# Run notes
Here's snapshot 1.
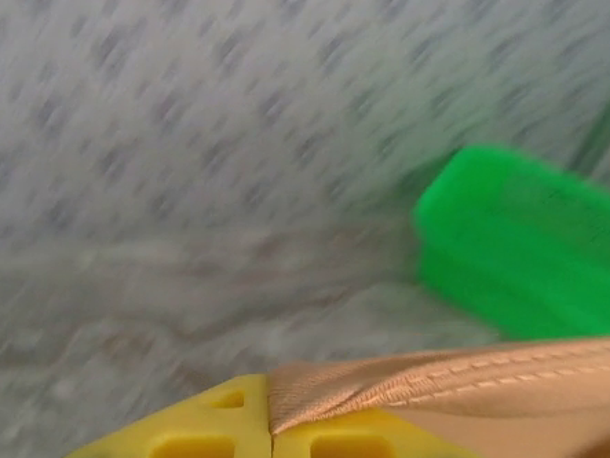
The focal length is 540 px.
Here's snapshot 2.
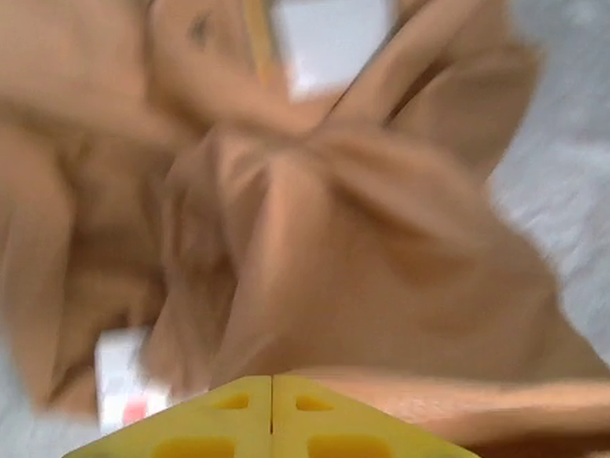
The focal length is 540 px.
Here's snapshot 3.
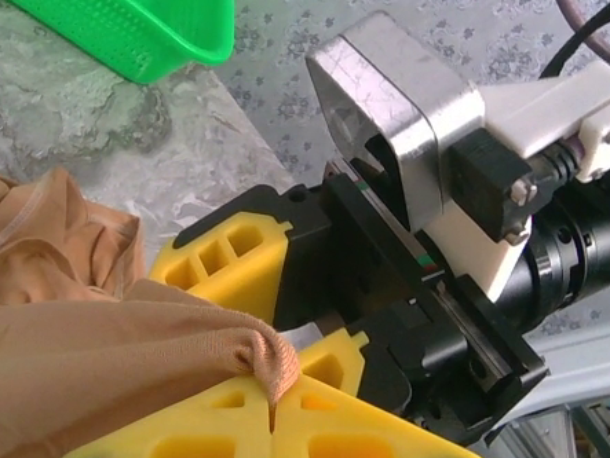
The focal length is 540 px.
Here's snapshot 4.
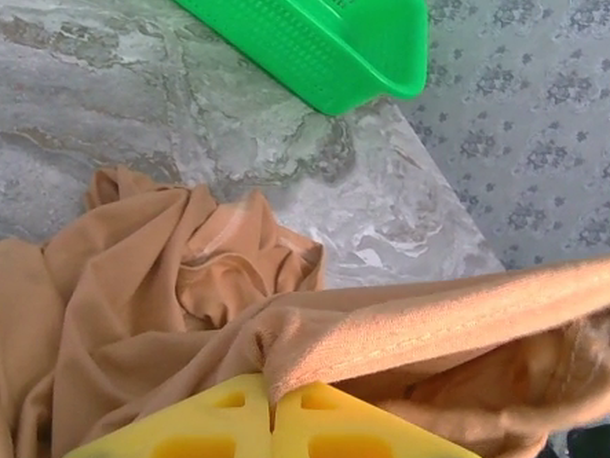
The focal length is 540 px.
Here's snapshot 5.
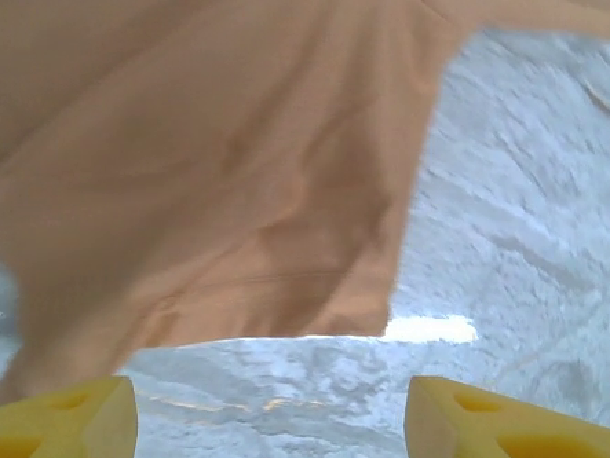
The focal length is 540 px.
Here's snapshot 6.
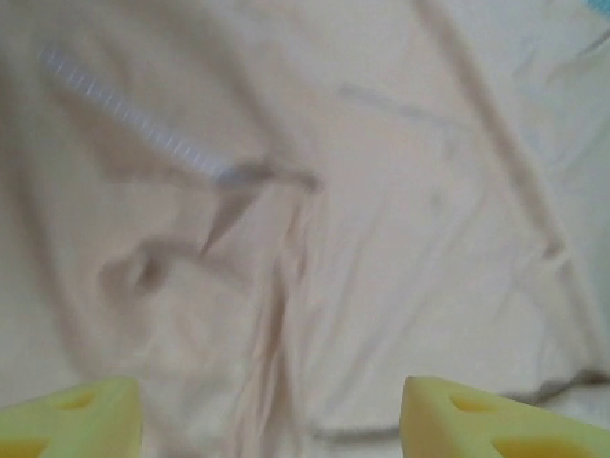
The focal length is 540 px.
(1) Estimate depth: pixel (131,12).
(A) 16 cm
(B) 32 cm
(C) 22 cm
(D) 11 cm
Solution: A
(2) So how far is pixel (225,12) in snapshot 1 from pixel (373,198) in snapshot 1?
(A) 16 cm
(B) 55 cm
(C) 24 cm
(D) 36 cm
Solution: D
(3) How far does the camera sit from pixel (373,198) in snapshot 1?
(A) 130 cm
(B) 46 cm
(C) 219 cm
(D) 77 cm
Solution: D
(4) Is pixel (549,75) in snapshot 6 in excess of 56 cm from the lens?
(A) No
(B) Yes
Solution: A
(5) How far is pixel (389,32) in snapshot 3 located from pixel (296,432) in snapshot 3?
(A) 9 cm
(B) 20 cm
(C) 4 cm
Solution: A
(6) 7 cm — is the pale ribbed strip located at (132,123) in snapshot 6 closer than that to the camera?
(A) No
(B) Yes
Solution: A
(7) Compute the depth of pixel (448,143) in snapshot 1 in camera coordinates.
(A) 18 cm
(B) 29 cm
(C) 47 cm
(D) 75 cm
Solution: D
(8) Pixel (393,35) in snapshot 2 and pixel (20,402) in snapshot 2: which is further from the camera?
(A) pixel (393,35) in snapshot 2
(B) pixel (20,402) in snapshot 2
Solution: A
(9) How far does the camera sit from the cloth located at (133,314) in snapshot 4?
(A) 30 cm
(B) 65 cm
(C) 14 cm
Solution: A
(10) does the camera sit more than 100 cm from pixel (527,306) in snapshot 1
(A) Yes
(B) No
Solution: B
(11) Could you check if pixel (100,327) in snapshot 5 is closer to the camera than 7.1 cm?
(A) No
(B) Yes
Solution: A
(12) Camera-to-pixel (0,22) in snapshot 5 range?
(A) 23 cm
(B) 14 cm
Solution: B
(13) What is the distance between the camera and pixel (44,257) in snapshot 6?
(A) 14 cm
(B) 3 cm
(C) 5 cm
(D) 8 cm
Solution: A
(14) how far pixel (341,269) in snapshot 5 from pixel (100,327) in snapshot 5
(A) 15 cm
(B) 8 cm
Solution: B
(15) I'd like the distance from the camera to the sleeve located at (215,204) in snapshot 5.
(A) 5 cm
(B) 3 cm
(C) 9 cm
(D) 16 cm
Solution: D
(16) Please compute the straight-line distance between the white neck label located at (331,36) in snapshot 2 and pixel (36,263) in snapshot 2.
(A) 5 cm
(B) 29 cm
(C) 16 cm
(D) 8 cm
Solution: C
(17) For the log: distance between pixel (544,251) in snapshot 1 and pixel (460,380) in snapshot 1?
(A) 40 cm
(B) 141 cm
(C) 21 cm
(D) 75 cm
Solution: D
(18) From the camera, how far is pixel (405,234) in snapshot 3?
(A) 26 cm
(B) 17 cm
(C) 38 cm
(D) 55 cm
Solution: B
